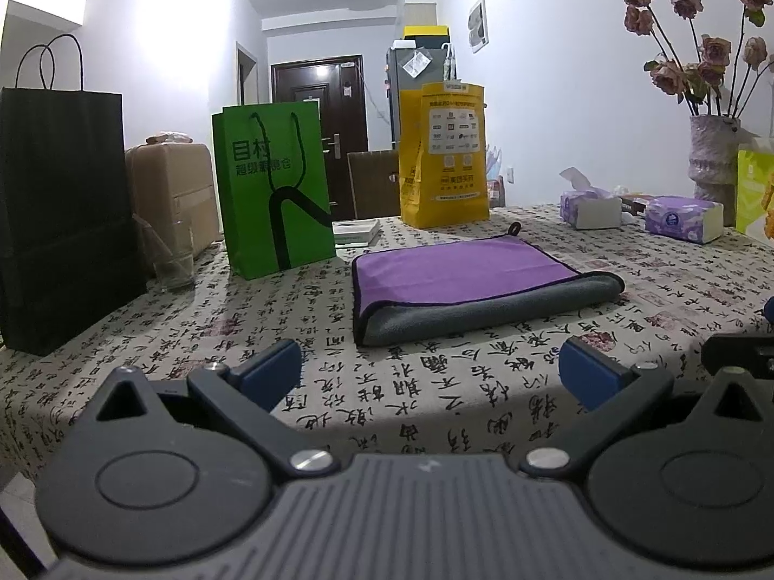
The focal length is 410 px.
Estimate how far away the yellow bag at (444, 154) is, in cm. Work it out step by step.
True size ≈ 19.7 cm
Opposite edges: (399, 156), (485, 153)
Size in the image = √((485 − 399)² + (156 − 153)²) = 86 px
Depth = focal length × true size / size in the image = 410 × 19.7 / 86 = 93.9 cm
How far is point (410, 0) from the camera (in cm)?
370.4
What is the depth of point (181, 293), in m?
0.537
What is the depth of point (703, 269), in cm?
49.0
